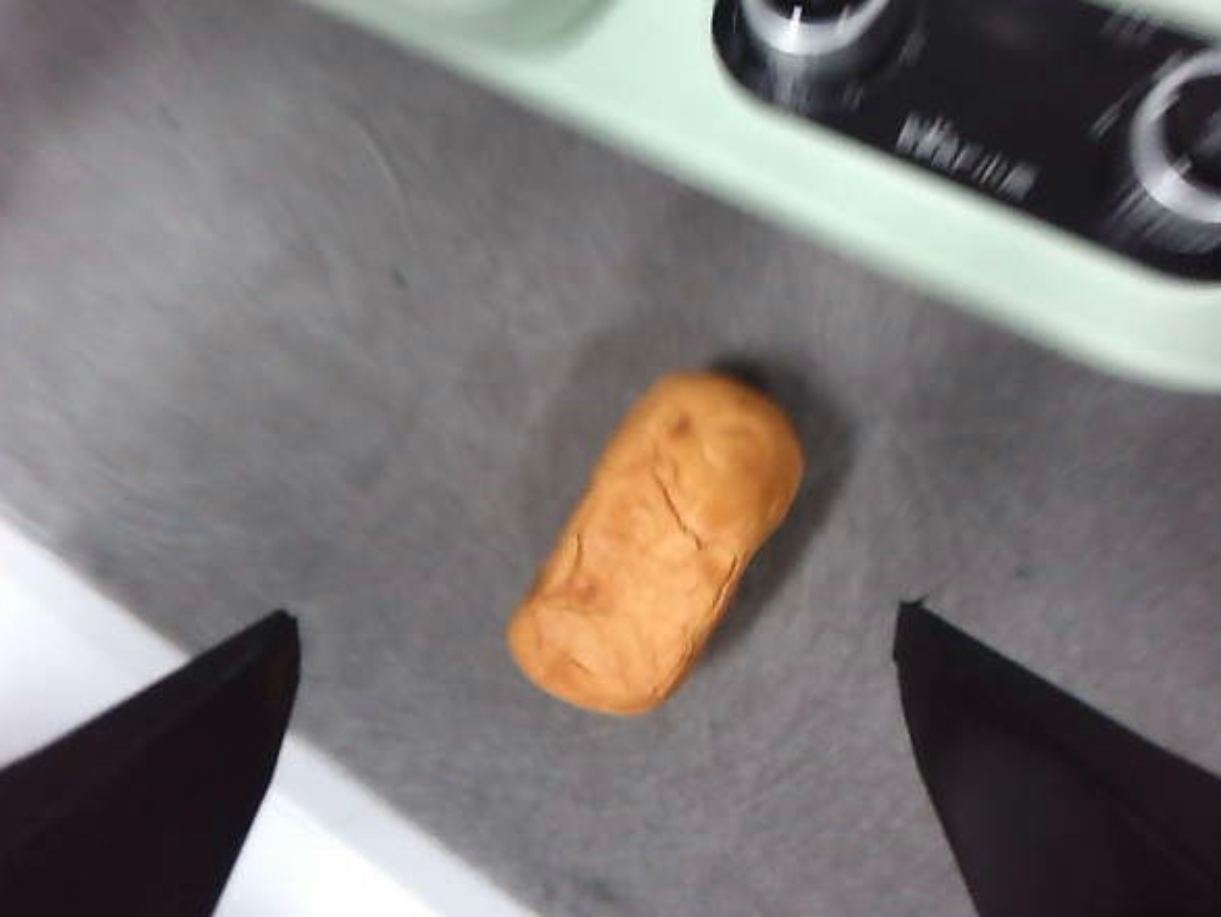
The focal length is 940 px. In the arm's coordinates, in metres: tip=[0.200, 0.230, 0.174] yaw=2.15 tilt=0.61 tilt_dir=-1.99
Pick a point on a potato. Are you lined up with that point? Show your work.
Potato: pixel (657, 544)
Spot straight below the gripper: (781, 589)
Error right in the image ≈ -0.021 m
Error up in the image ≈ 0.013 m
Image right, in the arm's axes = (cos(yaw), sin(yaw)) = (cos(2.15), sin(2.15)) = (-0.547, 0.837)
Image up, in the arm's axes = (-sin(yaw), cos(yaw)) = (-0.837, -0.547)
Move = error right * image right + error up * image up = -0.021 * (-0.547, 0.837) + 0.013 * (-0.837, -0.547) = (0.001, -0.025) m
Target = tip + move = (0.200, 0.230) + (0.001, -0.025) = (0.201, 0.205) m
Length of the move = sqrt(0.001^2 + (-0.025)^2) = 0.025 m
Lined up (within 0.02 m)? 0.025 >= 0.02, so no
